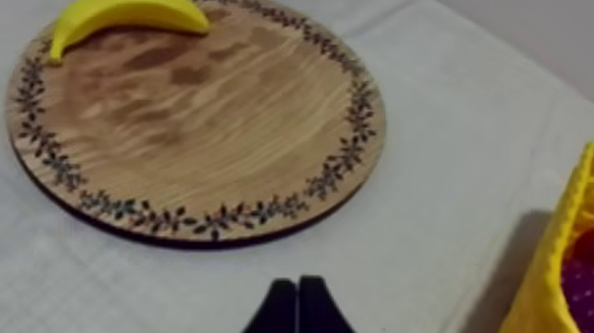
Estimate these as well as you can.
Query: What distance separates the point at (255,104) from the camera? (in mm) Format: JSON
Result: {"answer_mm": 404}
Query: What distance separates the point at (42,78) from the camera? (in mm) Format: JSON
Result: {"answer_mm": 363}
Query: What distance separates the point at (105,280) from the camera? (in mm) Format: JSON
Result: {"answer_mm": 277}
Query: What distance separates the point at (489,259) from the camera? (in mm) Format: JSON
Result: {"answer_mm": 358}
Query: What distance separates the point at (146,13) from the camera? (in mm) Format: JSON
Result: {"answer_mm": 426}
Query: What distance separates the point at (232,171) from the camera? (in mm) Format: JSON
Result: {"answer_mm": 348}
